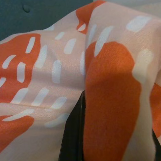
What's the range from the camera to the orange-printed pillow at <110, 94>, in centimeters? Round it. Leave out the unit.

6

